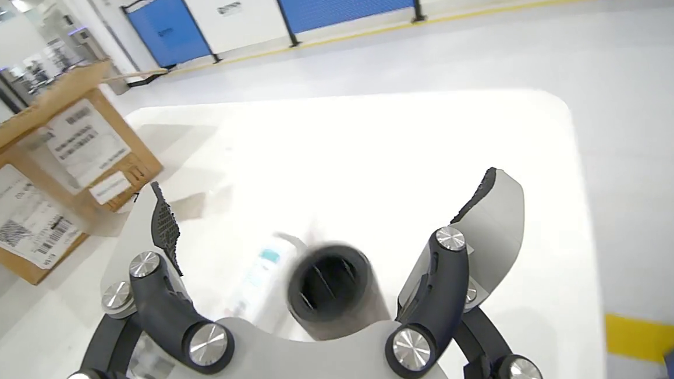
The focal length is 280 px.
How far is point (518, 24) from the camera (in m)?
1.938
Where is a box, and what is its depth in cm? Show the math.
Location: (60, 166)
Edges: (13, 117), (90, 227)
Span in the image = sqrt((90 - 13)^2 + (227 - 117)^2) = 134 px
Real span: about 16.9 cm
Depth = focal length * real span / span in the image = 280 * 16.9 / 134 = 35.3 cm
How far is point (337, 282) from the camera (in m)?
0.159
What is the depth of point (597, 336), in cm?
14.1
